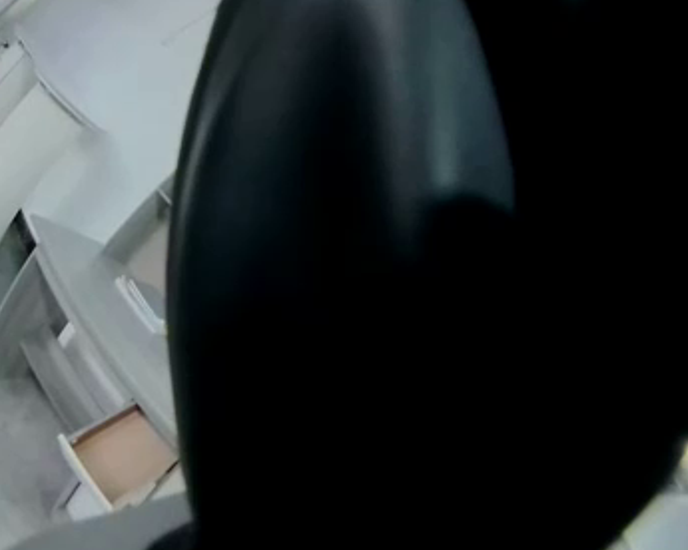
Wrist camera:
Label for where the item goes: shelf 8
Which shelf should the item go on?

It should go on shelf 8.

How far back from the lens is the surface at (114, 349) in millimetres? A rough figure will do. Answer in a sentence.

From the viewpoint of this photo, the surface at (114, 349) is 783 mm away.

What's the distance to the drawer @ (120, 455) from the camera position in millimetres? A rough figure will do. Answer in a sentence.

The camera sees the drawer @ (120, 455) at a depth of 620 mm.

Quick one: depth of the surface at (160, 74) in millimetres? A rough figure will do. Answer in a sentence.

The camera sees the surface at (160, 74) at a depth of 1541 mm.

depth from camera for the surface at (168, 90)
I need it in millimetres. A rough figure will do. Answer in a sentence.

By my estimate, the surface at (168, 90) is 1505 mm from the camera.

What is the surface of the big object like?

Smooth, with soft highlights

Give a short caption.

A dark shape looms in front of a tilted view of an office-like room.

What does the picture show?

A large dark object blocks most of the view, with pale grey furniture and an open drawer visible on the left.

